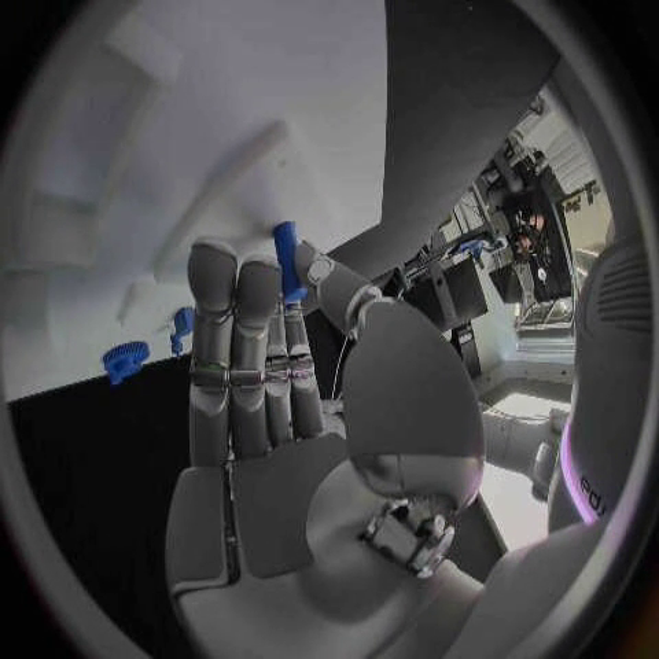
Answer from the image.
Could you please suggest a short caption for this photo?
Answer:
Wrist view of a robotic hand at work
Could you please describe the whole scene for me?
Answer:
A grey robotic hand, seen through a round fisheye view, holds a blue piece between its thumb and fingers. Two other blue parts, one of them gear-like, lie on a pale surface to the left. Equipment and a brightly lit area are visible in the background on the right.
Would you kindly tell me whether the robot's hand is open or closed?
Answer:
Partly closed, pinching an object
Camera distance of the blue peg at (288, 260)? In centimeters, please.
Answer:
11.0
